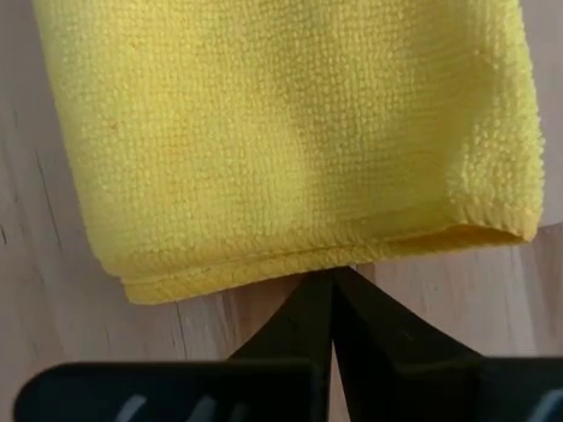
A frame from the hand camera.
Query: Report the depth value at pixel (x=94, y=330). Use cm.
Result: About 11.3 centimeters.
Query: distance camera pixel (x=137, y=166)
Use cm.
Result: About 8.9 centimeters.
Query: What distance is pixel (x=277, y=166) from the camera at? Use cm.
Result: About 9.2 centimeters.
Query: What's the length of the vector from pixel (x=255, y=41) to pixel (x=262, y=25)? Use cm.
Result: About 0.4 centimeters.
Query: If I'm looking through this camera, how far away is pixel (x=499, y=170)? Use cm.
Result: About 7.9 centimeters.
Query: Measure the straight-line distance from pixel (x=137, y=166) to pixel (x=392, y=207). Use cm.
Result: About 5.9 centimeters.
Query: Distance, pixel (x=94, y=330) to pixel (x=499, y=170)? Use cm.
Result: About 11.3 centimeters.
Query: Is the separation between pixel (x=255, y=41) and the camera under 20 centimeters? (yes/no)
Result: Yes.
